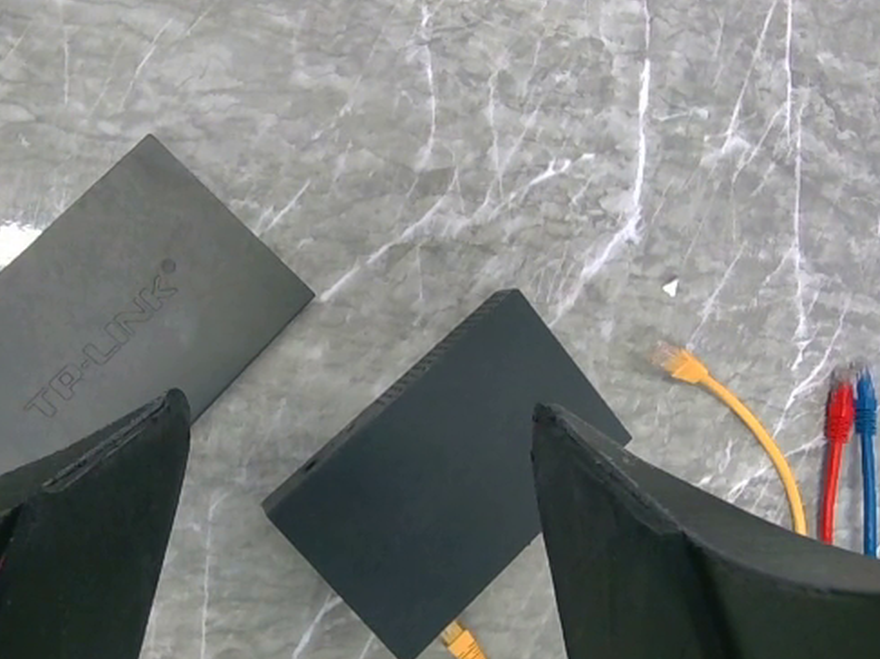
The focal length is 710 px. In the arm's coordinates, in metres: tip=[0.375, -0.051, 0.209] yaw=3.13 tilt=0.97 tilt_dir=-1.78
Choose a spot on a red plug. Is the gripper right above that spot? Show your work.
Red plug: pixel (842, 404)
Going straight down, the gripper lands at: (260, 392)
Offset right in the picture ≈ 0.338 m
Offset up in the picture ≈ -0.004 m
Picture right, in the arm's axes = (cos(yaw), sin(yaw)) = (cos(3.13), sin(3.13)) = (-1.000, 0.012)
Picture up, in the arm's axes = (-sin(yaw), cos(yaw)) = (-0.012, -1.000)
Move = offset right · picture right + offset up · picture up = 0.338 · (-1.000, 0.012) + (-0.004) · (-0.012, -1.000) = (-0.338, 0.008) m
New position = tip + move = (0.375, -0.051) + (-0.338, 0.008) = (0.037, -0.043) m
Distance to move = √((-0.338)² + 0.008²) = 0.338 m
Lined up (within 0.02 m)? 0.338 ≥ 0.02, so no
